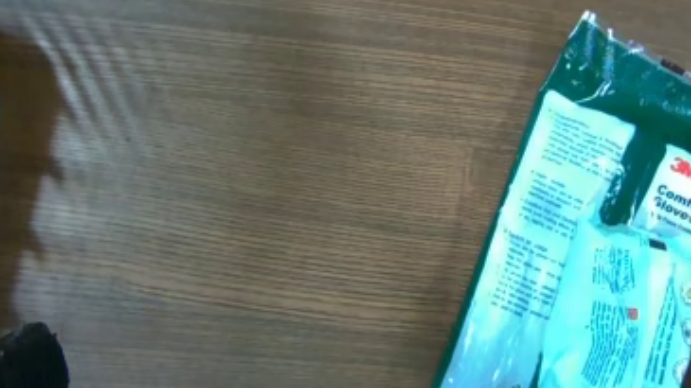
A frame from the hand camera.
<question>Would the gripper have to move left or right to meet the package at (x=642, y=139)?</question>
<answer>right</answer>
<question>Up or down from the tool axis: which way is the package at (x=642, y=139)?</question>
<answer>down</answer>
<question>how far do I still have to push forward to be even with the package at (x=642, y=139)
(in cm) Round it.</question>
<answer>22</answer>
